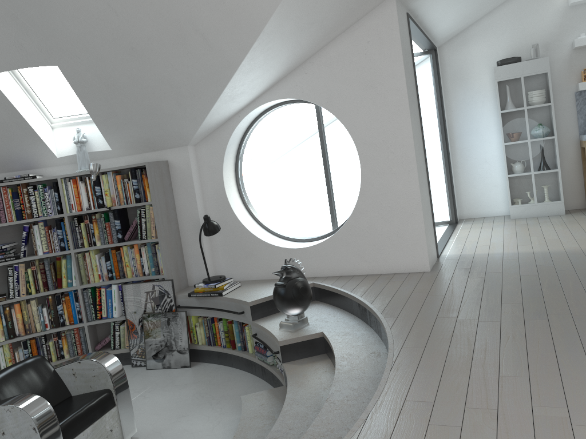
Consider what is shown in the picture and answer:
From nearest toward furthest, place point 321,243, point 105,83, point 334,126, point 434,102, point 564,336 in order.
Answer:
1. point 564,336
2. point 105,83
3. point 321,243
4. point 434,102
5. point 334,126

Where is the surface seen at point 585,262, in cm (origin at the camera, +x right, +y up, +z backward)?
(237, -47, -412)

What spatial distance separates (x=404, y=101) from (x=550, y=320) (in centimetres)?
223

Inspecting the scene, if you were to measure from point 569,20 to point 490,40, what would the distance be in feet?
3.12

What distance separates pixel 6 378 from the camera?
343 centimetres

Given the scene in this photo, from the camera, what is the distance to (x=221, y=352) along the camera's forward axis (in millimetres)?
4885

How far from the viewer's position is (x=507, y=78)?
6.49 metres

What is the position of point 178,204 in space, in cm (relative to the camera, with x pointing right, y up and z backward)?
(-121, 0, -535)

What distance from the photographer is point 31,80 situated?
57.0ft

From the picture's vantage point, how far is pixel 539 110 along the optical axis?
26366mm

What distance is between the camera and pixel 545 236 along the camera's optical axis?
5.29 meters

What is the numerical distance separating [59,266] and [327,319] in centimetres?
289

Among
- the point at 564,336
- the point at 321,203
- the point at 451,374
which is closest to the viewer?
the point at 451,374

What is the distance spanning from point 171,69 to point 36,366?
2476mm

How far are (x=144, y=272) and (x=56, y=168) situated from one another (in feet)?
4.89

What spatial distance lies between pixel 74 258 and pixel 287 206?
20455mm

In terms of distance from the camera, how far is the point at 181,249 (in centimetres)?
538

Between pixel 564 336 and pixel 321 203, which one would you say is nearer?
pixel 564 336

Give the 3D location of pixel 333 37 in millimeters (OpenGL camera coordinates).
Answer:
(362, 1501, -4558)

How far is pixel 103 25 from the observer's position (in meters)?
3.76

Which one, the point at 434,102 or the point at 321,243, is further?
the point at 434,102

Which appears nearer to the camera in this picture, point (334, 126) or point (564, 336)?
point (564, 336)

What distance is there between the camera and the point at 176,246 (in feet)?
17.4
